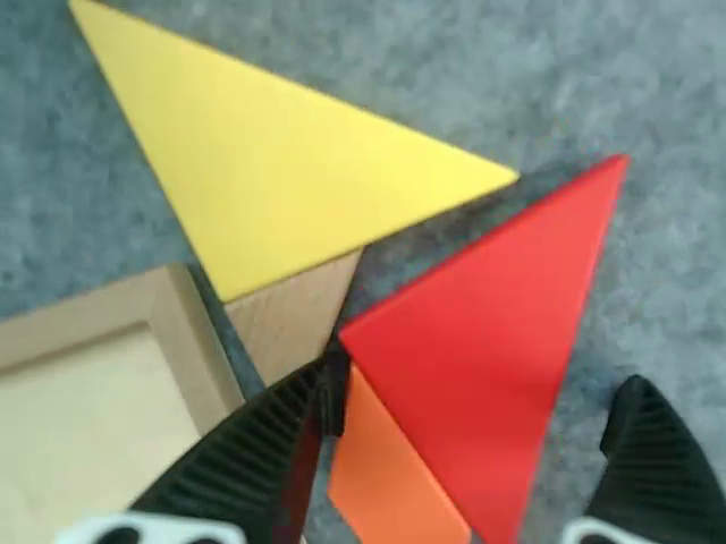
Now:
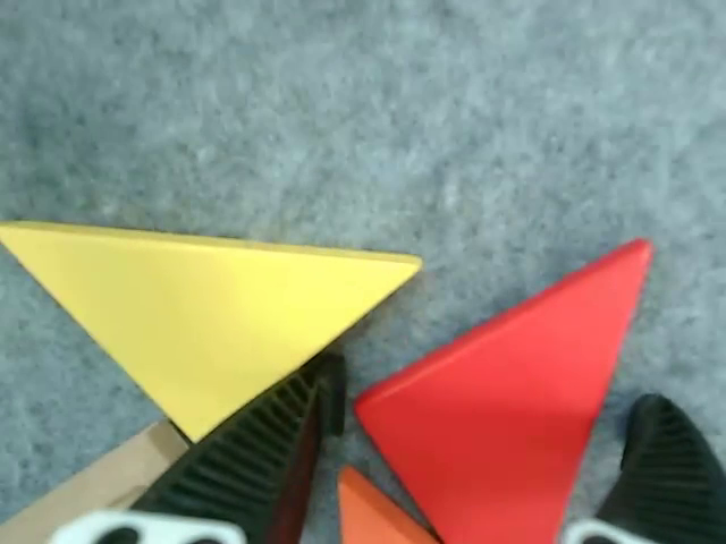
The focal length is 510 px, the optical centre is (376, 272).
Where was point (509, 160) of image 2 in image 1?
[626, 82]
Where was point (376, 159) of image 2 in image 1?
[497, 40]
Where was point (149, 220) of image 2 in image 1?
[234, 38]
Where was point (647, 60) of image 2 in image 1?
out of view
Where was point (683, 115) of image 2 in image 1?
out of view
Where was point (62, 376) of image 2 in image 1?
[79, 185]
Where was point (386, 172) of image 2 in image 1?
[502, 58]
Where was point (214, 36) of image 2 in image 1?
out of view
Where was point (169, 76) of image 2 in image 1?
out of view
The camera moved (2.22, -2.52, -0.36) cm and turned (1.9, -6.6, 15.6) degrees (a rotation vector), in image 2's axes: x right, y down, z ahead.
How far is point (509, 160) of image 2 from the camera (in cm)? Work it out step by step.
Match in image 1: (626, 82)
Lens distortion: small
Corrected for the turn = (626, 82) rotated by (-1.9, 6.6, -15.6) degrees = (636, 20)
Disparity in y = 20 − 160 = -140 px
Pixels from centre = 20 − 272 = -252 px
Depth = (focal length × move down − pixels from centre × move ahead) / disparity = (510 × (-2.52) − (-252) × (-0.36)) / (-140) = (-1285.2 − 90.72) / (-140) = -1375.92 / (-140) = 9.8 cm
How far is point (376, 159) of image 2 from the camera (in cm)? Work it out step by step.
Match in image 1: (497, 40)
Lens distortion: small
Corrected for the turn = (497, 40) rotated by (-1.9, 6.6, -15.6) degrees = (491, 22)
Disparity in y = 22 − 159 = -137 px
Pixels from centre = 22 − 272 = -250 px
Depth = (focal length × move down − pixels from centre × move ahead) / disparity = (510 × (-2.52) − (-250) × (-0.36)) / (-137) = (-1285.2 − 90) / (-137) = -1375.2 / (-137) = 10.0 cm
